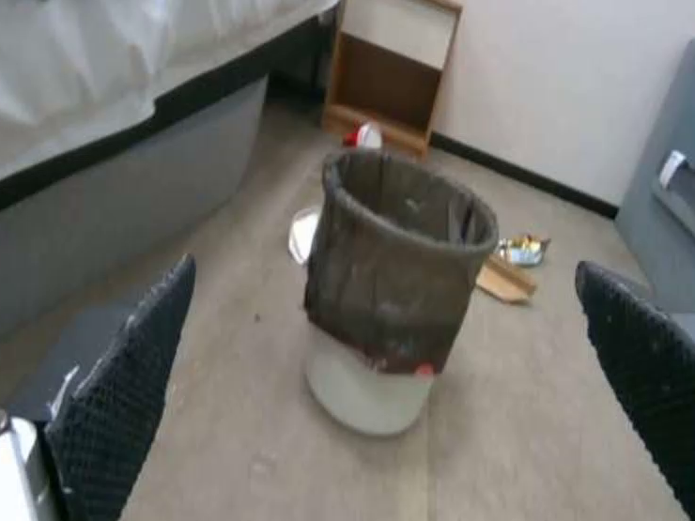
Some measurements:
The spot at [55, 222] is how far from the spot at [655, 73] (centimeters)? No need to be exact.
190 cm
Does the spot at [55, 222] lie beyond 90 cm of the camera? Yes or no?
No
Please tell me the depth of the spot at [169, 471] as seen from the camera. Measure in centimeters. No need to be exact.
53 cm
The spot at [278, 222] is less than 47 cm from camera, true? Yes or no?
No
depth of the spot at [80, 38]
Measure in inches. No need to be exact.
18 in
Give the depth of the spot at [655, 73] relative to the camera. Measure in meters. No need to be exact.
1.67 m
